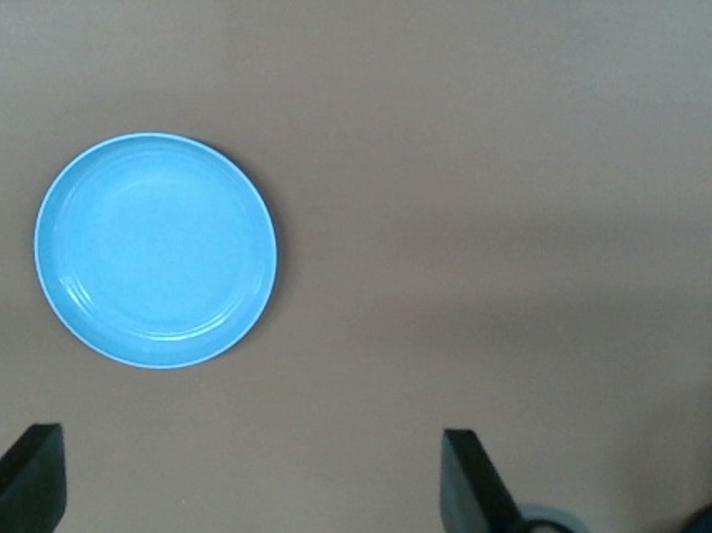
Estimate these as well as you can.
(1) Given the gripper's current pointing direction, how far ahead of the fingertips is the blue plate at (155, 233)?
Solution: roughly 38.0 cm
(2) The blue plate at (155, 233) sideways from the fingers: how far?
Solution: left by 10.8 cm
